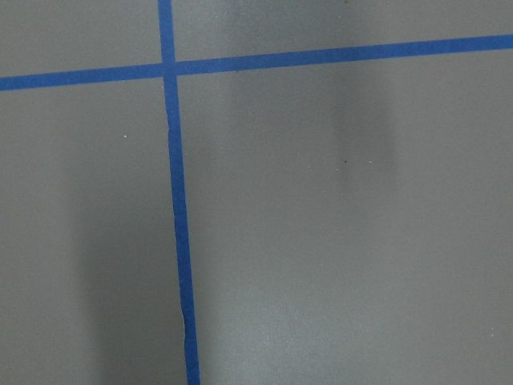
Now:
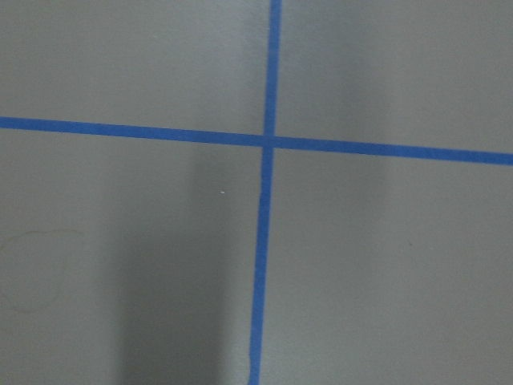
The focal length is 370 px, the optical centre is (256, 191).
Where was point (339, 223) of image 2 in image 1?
[293, 169]
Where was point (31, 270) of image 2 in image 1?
out of view
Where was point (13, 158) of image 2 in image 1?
out of view
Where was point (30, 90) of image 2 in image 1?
out of view
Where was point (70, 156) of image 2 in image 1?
out of view
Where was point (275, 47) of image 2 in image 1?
out of view
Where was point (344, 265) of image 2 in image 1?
[303, 215]
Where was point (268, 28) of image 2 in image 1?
out of view
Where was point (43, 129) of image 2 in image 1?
out of view
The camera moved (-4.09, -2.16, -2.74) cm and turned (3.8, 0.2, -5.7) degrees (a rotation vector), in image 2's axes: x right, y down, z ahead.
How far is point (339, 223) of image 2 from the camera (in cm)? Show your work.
Same point in image 1: (293, 169)
Lens distortion: small
Without the rotation = (293, 169) rotated by (-3.8, -0.2, 5.7) degrees = (292, 197)
Shift in x = 292 − 339 = -47 px
Pixels from centre = 292 − 256 = 36 px
Depth = (focal length × move right − pixels from centre × move ahead) ÷ shift = (370 × (-4.09) − 36 × (-2.74)) ÷ (-47) = (-1513.3 − (-98.64)) ÷ (-47) = -1414.66 ÷ (-47) = 30.1 cm
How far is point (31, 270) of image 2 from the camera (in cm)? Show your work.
Same point in image 1: out of view, so can't triangulate
Depth ≈ 31.3 cm
